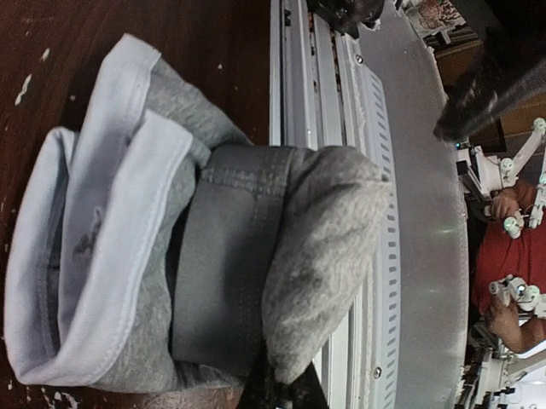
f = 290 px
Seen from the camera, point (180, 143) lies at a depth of 7.7 centimeters.
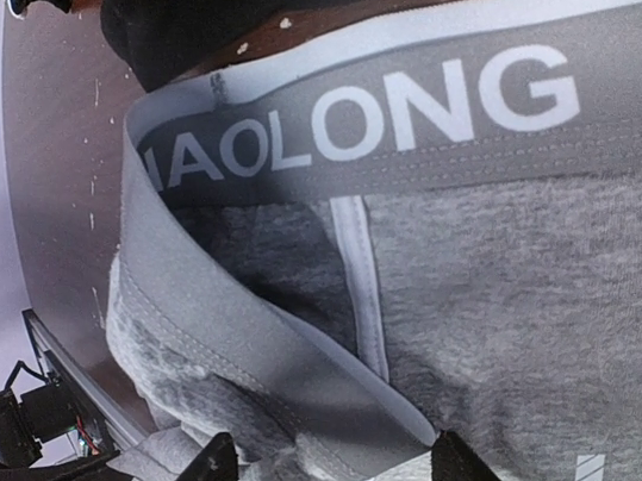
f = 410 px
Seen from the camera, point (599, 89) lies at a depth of 6.1 centimeters.
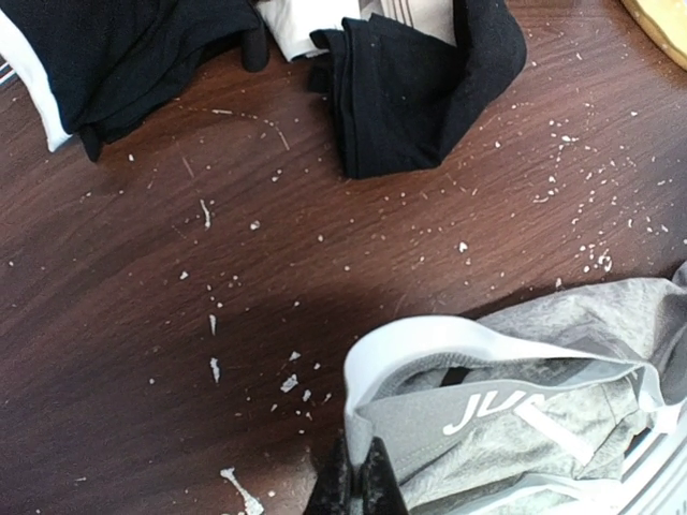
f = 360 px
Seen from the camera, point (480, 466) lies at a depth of 15.0 centimeters.
